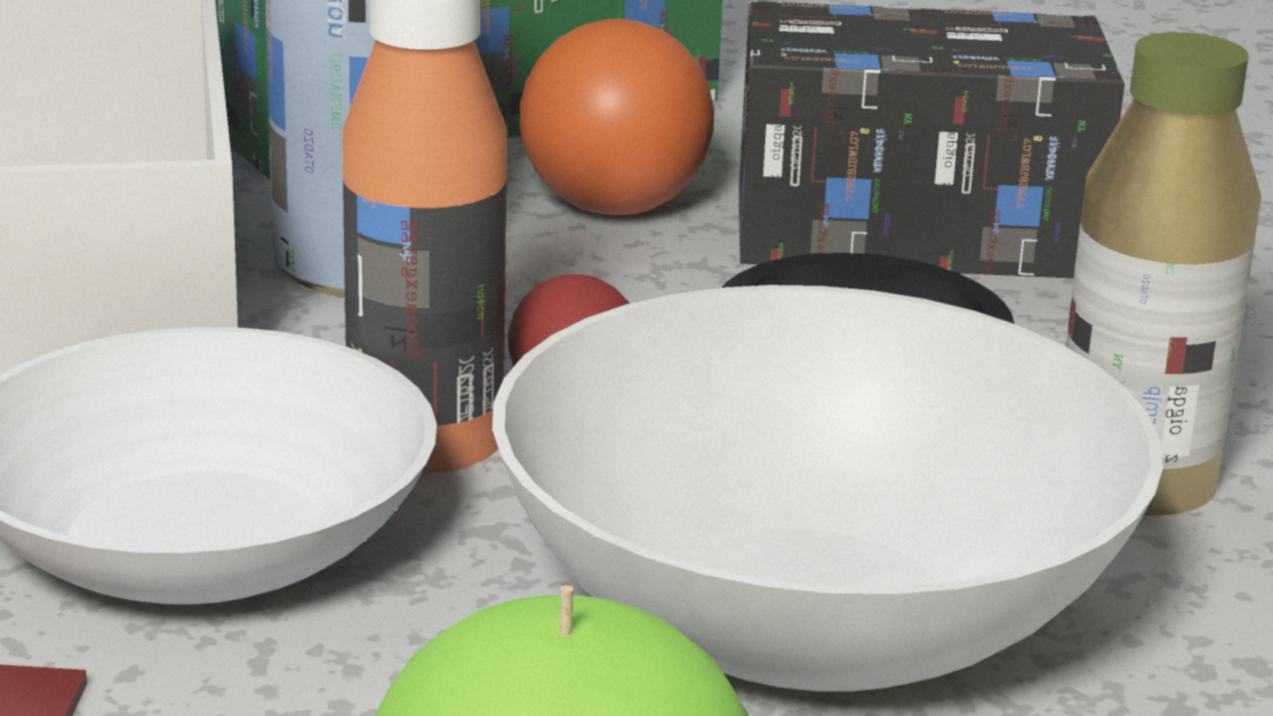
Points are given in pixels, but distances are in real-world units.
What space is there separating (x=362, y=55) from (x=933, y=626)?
0.304m

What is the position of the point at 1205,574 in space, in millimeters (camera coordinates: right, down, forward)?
(154, 59, 691)

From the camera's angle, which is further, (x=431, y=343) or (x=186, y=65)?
(x=186, y=65)

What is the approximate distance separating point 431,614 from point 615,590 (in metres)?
0.077

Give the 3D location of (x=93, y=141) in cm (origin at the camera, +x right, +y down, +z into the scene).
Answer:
(-19.2, -7.7, 90.2)

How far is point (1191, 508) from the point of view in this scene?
0.723 metres

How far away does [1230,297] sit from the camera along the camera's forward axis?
69.7 cm

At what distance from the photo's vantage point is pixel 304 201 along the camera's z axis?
0.821 metres

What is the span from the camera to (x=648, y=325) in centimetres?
70.5

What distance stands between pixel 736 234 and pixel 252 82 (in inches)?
7.24

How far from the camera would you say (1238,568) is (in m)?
0.695

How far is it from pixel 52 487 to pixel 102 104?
0.240 metres

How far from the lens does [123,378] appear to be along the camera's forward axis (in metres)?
0.720

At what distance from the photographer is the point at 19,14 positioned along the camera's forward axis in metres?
0.877

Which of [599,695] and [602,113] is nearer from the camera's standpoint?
[599,695]

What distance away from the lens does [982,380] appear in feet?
2.309

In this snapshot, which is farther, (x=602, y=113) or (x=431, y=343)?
(x=602, y=113)
